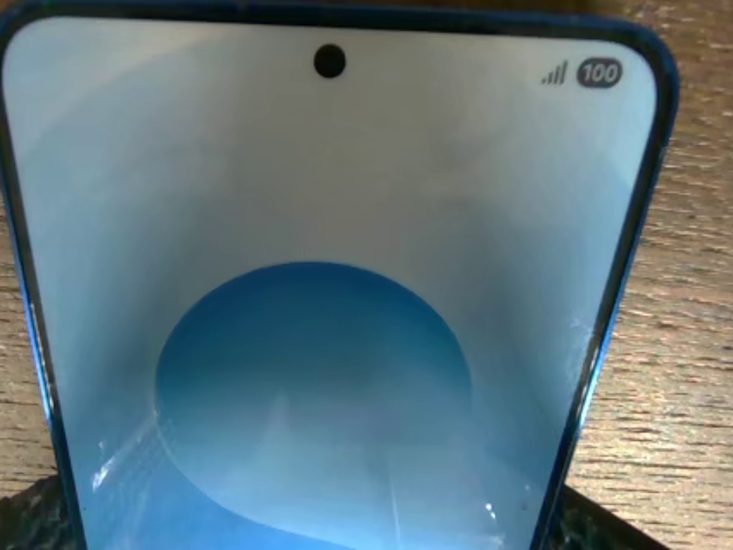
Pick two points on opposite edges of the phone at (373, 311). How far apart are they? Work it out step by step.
Real size ≈ 7.5 cm
Edges: (26, 311), (614, 311)
Size in pixels = 614 − 26 = 588 px
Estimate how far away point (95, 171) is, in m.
0.063
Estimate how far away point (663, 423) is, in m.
0.090
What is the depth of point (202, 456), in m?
0.077
